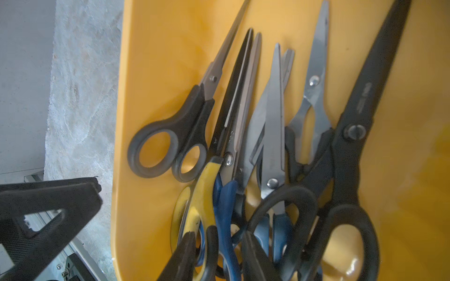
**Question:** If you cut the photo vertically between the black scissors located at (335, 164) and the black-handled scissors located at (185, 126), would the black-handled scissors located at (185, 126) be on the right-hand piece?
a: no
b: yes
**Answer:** a

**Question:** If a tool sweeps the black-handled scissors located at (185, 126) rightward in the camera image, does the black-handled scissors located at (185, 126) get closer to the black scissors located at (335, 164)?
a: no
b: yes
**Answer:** b

